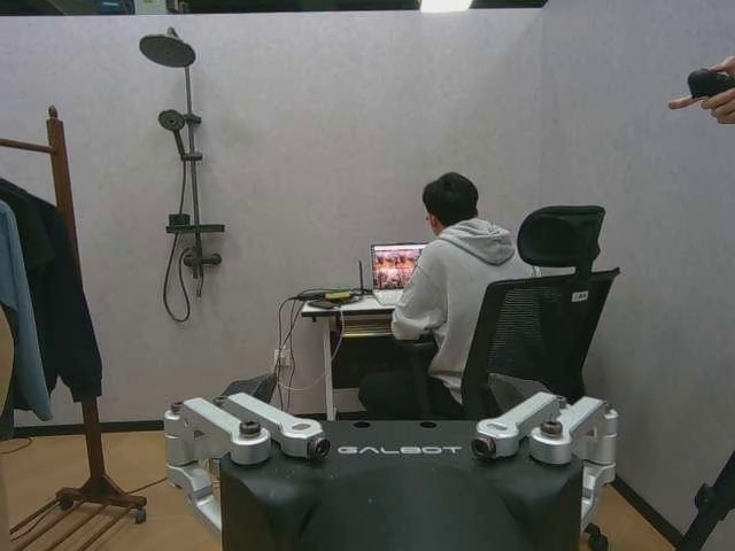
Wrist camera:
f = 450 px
Prompt: How far is the spot at pixel <136, 417> from where the picture was taken?
Response: 2.51 meters.

Prompt: The spot at pixel <708, 54> closer than the spot at pixel <122, 288>? Reply YES or NO.
Response: YES.

Prompt: How far is it from the spot at pixel <708, 54> over to the spot at pixel <89, 170>?
Response: 2.66 meters.

Prompt: Tell me how far into the scene the spot at pixel <532, 352> sits, measured from the camera.
Response: 1.34 meters.

Prompt: Tell me the distance from the viewpoint to the spot at pixel <89, 170>.
Response: 2.35 meters.

Prompt: What's the distance from my viewpoint to the spot at pixel <247, 189>?
Response: 2.39 meters.

Prompt: What distance is the spot at pixel <300, 195> from the camera at?
Response: 2.40 meters.

Prompt: Estimate the real-world distance between the spot at pixel <136, 417> and the spot at pixel <122, 288>.
Response: 0.73 meters.

